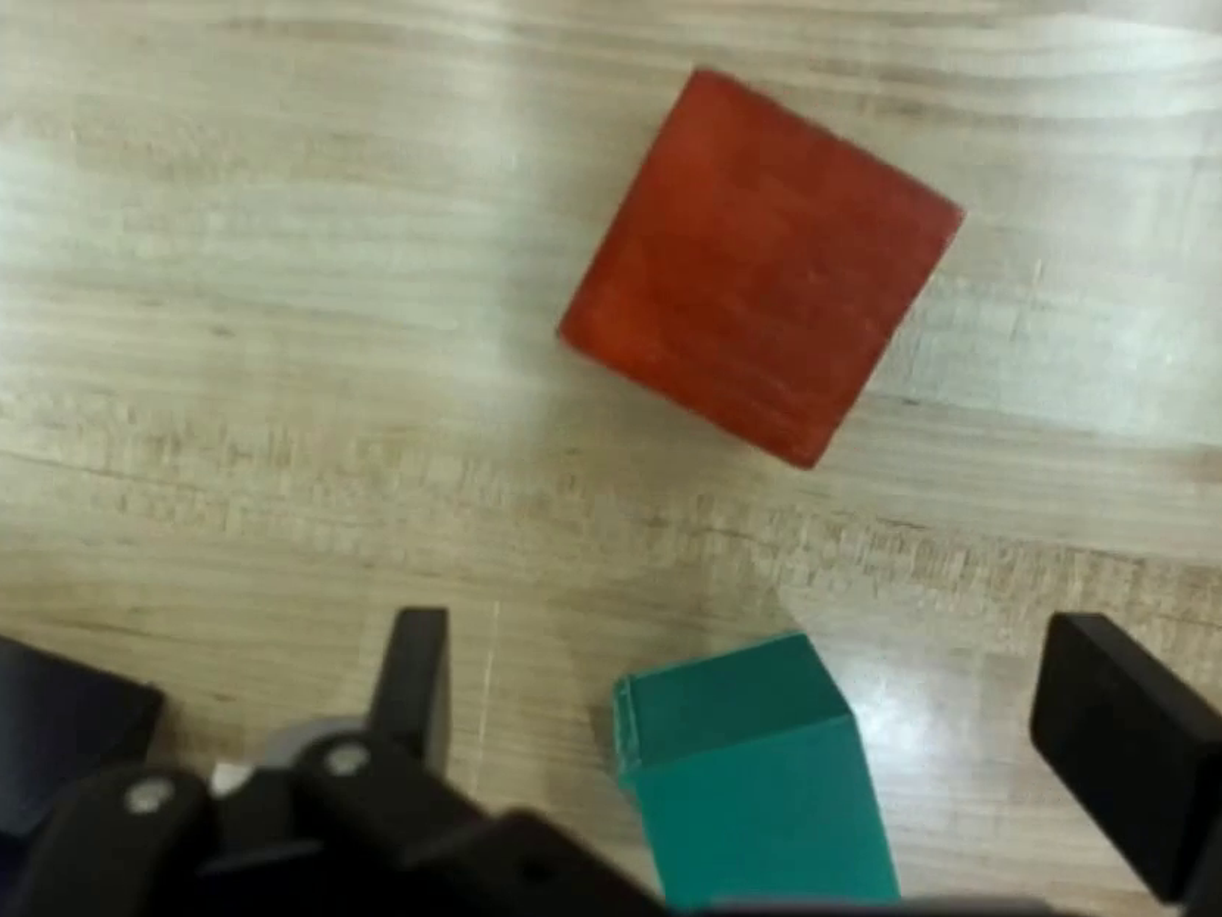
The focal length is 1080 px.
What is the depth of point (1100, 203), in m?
0.22
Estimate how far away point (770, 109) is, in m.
0.17
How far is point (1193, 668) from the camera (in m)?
0.24
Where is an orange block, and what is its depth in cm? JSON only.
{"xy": [773, 248], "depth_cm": 17.6}
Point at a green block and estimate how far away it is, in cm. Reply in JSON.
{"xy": [747, 785], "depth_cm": 19.8}
